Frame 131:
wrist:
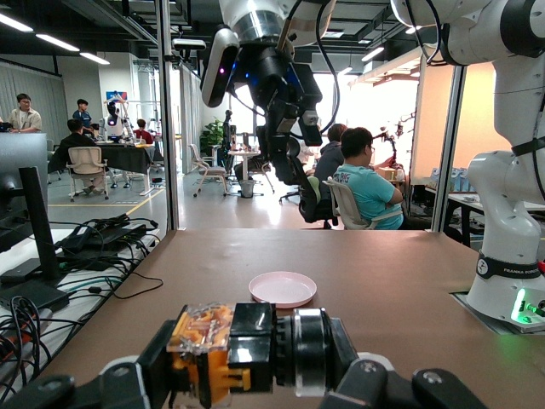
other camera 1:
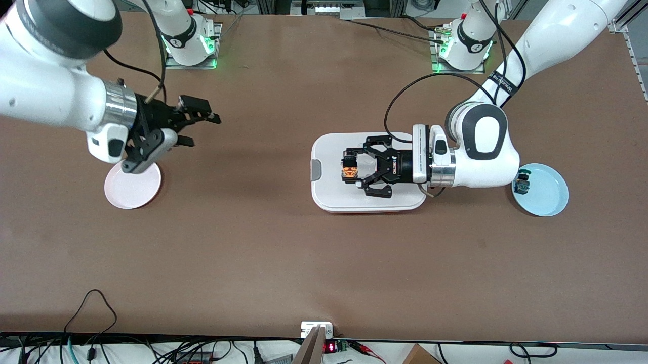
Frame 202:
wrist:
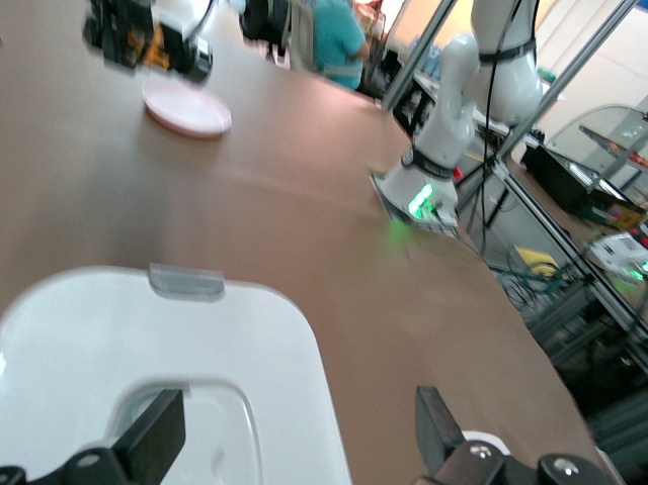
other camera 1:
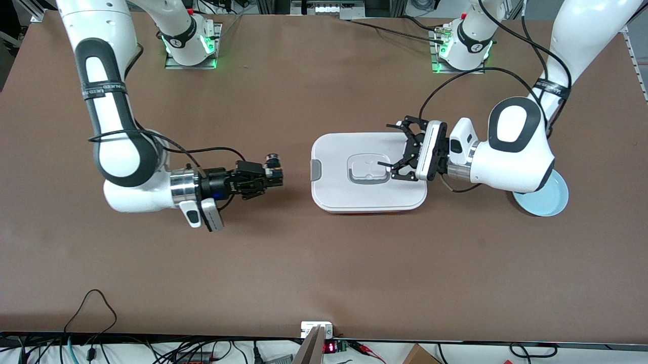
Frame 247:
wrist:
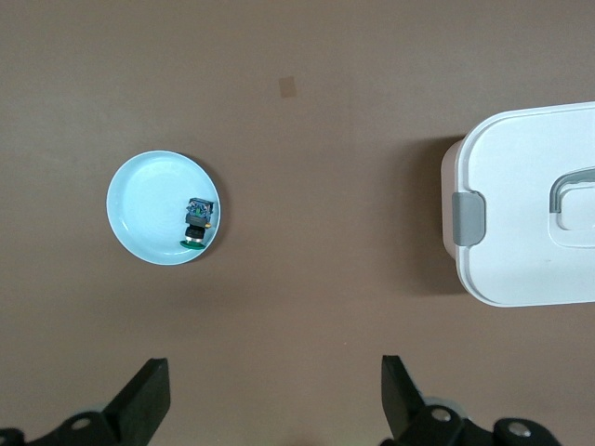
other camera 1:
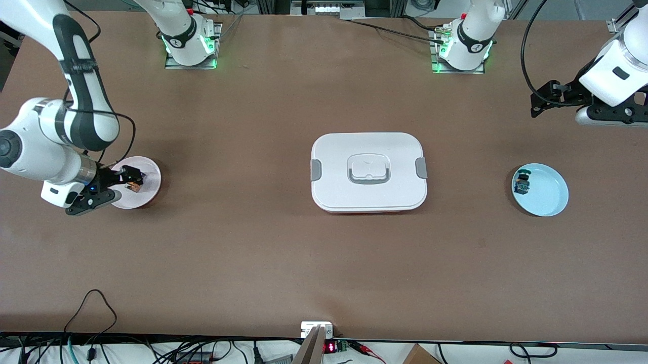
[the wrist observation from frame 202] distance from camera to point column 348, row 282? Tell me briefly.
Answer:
It's about 700 mm away.
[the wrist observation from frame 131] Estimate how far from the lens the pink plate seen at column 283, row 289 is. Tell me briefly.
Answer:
910 mm or so.
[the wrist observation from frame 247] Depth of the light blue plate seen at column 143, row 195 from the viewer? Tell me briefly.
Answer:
It's about 590 mm away.
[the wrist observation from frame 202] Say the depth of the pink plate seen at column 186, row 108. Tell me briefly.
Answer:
That's 859 mm.
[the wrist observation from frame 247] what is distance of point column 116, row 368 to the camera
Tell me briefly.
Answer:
652 mm from the camera.
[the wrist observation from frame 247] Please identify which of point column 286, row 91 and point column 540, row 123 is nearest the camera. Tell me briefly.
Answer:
Looks like point column 540, row 123.
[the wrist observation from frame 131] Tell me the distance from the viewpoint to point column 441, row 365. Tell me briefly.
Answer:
Estimated at 646 mm.
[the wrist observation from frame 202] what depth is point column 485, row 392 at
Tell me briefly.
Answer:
Depth: 651 mm.
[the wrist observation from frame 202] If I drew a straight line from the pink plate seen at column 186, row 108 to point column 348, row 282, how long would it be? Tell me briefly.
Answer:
531 mm
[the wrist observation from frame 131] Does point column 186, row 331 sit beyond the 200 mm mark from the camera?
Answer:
No.
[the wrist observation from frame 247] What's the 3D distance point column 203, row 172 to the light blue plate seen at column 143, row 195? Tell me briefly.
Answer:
111 mm or so.
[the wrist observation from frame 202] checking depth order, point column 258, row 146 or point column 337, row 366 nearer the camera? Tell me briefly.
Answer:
Should be point column 337, row 366.
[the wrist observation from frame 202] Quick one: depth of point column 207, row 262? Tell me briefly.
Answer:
It's 589 mm away.
